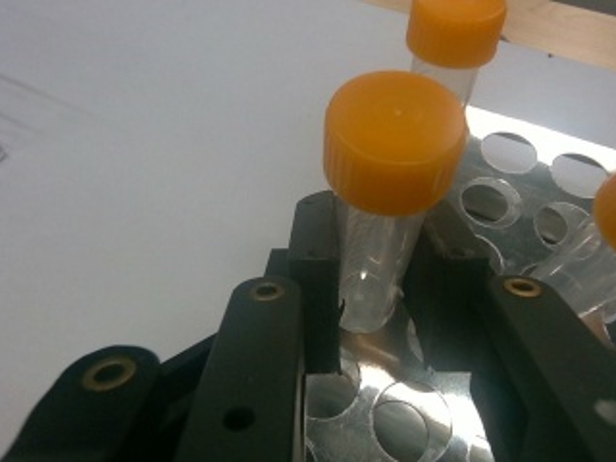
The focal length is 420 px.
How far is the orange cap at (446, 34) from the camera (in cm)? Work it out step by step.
Real size ≈ 2.0 cm
Edge pixels: (407, 34), (499, 34)
Size in the image = 499 − 407 = 92 px
Distance = focal length × real size / size in the image = 420 × 2.0 / 92 = 9.1 cm
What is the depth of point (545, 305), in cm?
7.0
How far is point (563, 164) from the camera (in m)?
0.139
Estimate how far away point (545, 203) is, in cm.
13.1
